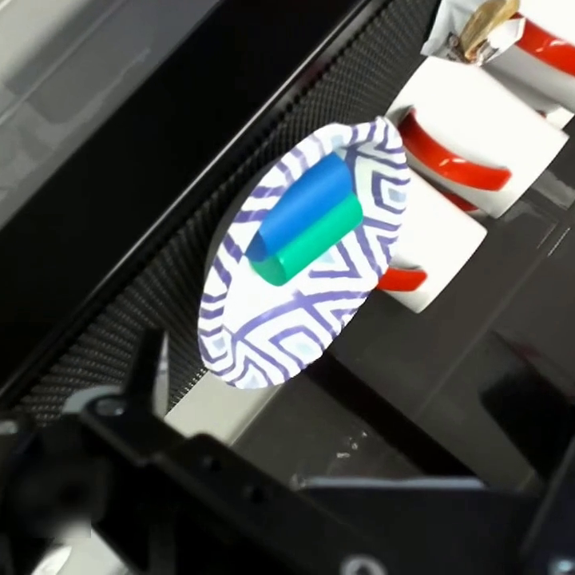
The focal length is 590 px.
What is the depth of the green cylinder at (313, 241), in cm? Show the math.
Physical size ≈ 6.3 cm
Edge pixels: (262, 277), (361, 209)
Apparent size = √((361 - 262)² + (277 - 209)²) = 120 px
Distance from the camera = focal length × physical size / apparent size = 590 × 6.3 / 120 = 31.0 cm
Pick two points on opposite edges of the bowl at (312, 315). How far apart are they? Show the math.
Physical size ≈ 14.4 cm
Edge pixels: (213, 374), (395, 127)
Apparent size = √((395 - 213)² + (374 - 127)²) = 307 px
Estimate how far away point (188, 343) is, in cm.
37.7
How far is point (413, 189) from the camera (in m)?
0.378
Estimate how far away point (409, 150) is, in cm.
39.6
